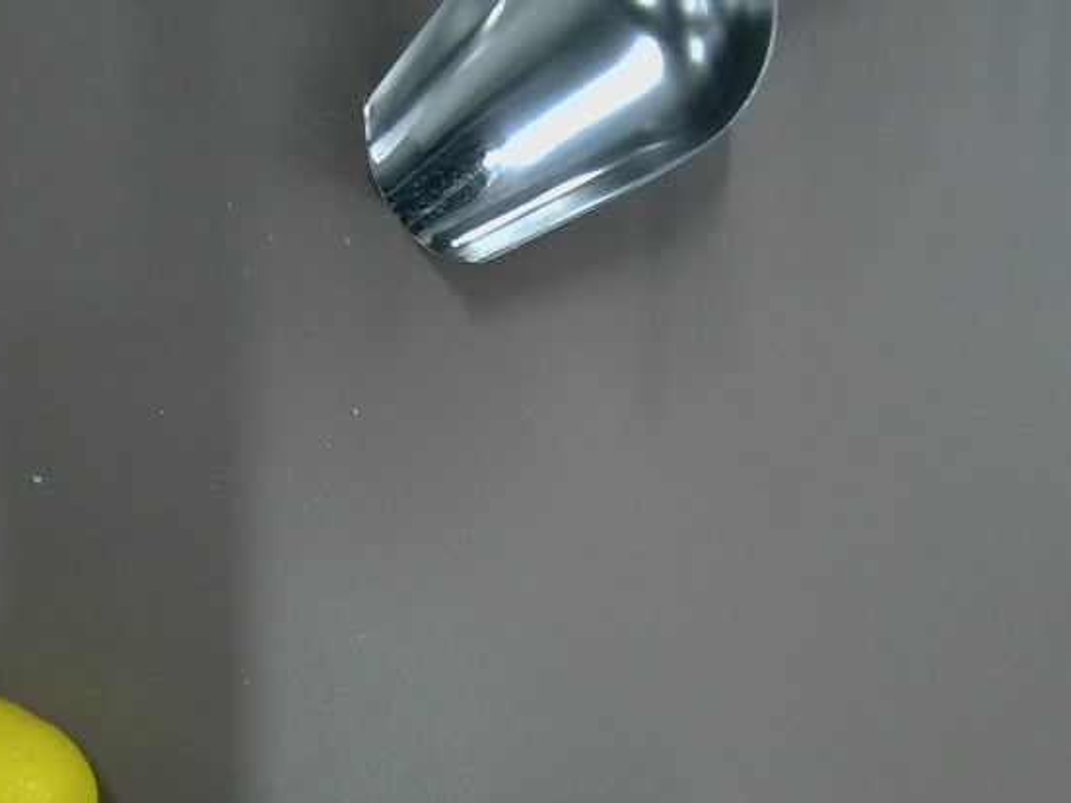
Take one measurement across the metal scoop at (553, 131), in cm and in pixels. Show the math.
Actual size ~ 12.4 cm
Edges: (366, 131), (720, 131)
Apparent size = 720 - 366 = 354 px
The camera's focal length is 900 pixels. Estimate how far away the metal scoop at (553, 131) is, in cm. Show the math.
Distance = focal length * actual size / apparent size = 900 * 12.4 / 354 = 31.5 cm
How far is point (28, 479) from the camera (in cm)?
33.2
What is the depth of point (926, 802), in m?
0.376
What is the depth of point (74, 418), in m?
0.332
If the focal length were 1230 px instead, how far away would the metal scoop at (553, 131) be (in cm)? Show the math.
Distance = focal length * actual size / apparent size = 1230 * 12.4 / 354 = 43.1 cm
